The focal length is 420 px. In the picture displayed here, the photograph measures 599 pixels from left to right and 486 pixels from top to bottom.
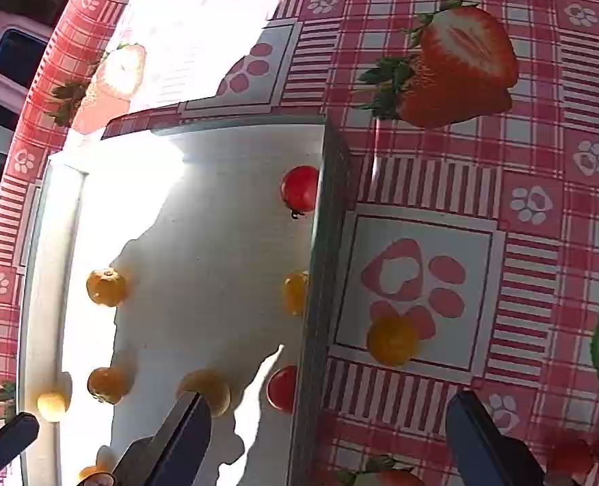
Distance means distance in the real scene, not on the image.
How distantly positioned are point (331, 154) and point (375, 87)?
2.38 inches

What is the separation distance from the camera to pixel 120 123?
286 millimetres

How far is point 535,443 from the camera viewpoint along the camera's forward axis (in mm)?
143

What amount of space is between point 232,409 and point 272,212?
0.10 m

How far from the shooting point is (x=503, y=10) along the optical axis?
189 mm

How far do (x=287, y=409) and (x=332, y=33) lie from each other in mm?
206

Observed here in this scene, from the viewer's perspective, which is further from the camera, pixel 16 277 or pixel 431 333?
pixel 16 277

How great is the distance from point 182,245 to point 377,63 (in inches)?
5.76

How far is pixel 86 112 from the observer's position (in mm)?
295

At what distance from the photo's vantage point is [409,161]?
192 millimetres

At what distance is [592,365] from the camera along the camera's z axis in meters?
0.14

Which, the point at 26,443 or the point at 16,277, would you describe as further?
the point at 16,277

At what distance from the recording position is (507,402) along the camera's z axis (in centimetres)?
15.3

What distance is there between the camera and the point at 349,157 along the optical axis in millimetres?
203

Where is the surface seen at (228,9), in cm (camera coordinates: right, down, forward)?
(-5.3, -17.1, 27.0)

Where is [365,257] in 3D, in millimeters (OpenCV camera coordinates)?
(30, 6, 192)

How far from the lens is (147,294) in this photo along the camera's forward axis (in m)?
0.23

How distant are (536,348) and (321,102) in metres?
0.16

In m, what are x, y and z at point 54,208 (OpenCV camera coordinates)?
(-0.174, -0.029, 0.262)

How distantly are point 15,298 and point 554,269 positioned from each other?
349mm

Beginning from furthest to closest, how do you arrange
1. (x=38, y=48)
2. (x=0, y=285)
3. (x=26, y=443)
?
1. (x=38, y=48)
2. (x=0, y=285)
3. (x=26, y=443)

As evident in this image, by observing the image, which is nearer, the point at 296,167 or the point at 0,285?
the point at 296,167

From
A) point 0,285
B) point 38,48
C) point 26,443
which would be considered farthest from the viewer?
point 38,48
